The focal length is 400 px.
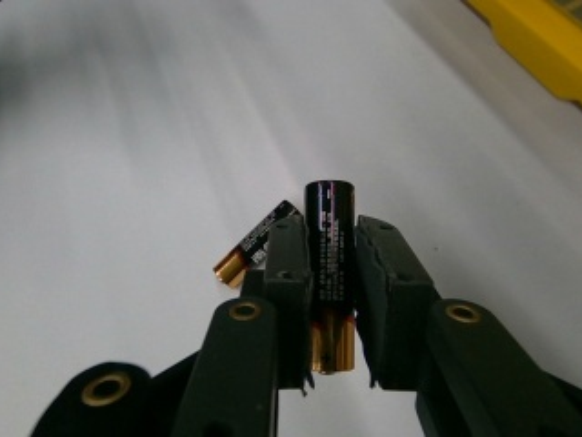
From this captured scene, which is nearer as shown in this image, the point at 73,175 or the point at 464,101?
the point at 464,101

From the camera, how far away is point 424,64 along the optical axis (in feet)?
0.720

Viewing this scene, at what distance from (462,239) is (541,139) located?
6.3 cm

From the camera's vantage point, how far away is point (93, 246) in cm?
22.9

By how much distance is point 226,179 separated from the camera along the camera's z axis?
8.80 inches

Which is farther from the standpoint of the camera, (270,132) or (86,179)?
(86,179)

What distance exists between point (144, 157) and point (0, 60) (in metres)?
0.203

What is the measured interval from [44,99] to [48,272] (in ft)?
0.479

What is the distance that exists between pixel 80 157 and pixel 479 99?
0.245 m

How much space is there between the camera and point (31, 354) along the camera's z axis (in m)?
0.211

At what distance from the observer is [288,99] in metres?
0.235

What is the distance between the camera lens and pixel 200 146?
0.780 ft

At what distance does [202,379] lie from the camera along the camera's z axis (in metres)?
0.054

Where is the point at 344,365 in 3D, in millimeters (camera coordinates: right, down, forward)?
(12, 34, 90)

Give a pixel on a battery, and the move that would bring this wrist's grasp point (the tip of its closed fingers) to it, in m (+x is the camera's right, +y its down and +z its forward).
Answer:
[328,246], offset (0.001, -0.002, -0.014)

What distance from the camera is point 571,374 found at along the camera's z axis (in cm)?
14.6

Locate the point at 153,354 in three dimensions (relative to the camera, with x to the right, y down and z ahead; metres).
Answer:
(-0.067, 0.067, 0.193)

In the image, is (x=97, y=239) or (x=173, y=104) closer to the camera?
(x=97, y=239)
